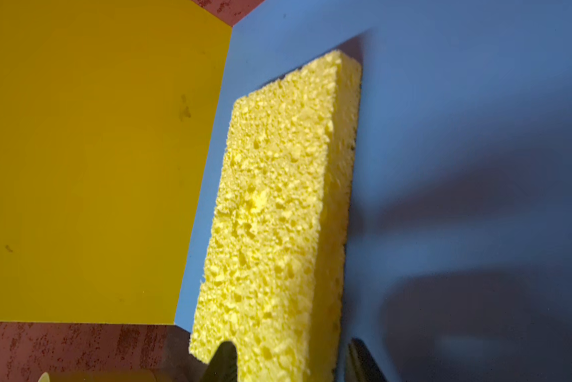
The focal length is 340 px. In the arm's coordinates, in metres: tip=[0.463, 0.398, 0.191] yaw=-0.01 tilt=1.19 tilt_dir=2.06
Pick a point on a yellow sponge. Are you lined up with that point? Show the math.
Yellow sponge: at (279, 214)
Going straight down, the gripper lands at: (317, 360)
Offset right in the image ≈ -0.013 m
Offset up in the image ≈ 0.047 m
Image right, in the arm's axes = (cos(yaw), sin(yaw)) = (cos(-0.01), sin(-0.01)) = (1.000, -0.010)
Image up, in the arm's axes = (-sin(yaw), cos(yaw)) = (0.010, 1.000)
Move = offset right × image right + offset up × image up = -0.013 × (1.000, -0.010) + 0.047 × (0.010, 1.000) = (-0.013, 0.047) m
New position = tip + move = (0.463, 0.398) + (-0.013, 0.047) = (0.450, 0.445) m
Distance to move = √((-0.013)² + 0.047²) = 0.049 m
Lined up (within 0.02 m)? 0.049 ≥ 0.02, so no
